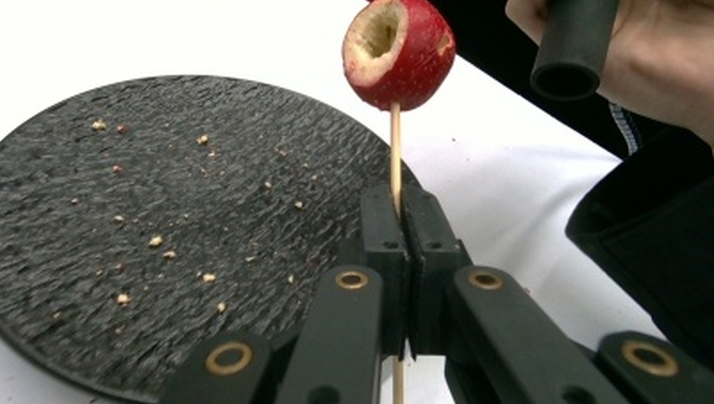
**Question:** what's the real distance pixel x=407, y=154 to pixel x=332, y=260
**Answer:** The real-world distance between pixel x=407, y=154 and pixel x=332, y=260 is approximately 0.139m.

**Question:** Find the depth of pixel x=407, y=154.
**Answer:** From the viewpoint of this photo, pixel x=407, y=154 is 0.303m away.

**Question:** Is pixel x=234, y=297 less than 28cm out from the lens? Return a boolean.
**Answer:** True

